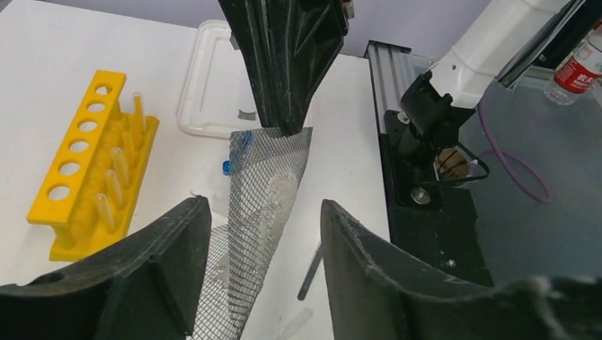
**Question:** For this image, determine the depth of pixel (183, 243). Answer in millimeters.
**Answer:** 105 millimeters

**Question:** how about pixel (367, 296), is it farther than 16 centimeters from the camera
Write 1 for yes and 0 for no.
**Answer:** 0

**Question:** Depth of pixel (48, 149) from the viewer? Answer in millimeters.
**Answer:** 516 millimeters

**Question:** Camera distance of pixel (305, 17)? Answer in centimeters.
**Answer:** 21.0 centimeters

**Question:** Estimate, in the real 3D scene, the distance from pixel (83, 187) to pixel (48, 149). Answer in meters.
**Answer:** 0.168 meters

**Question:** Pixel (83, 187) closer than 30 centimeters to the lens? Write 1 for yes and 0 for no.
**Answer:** 0

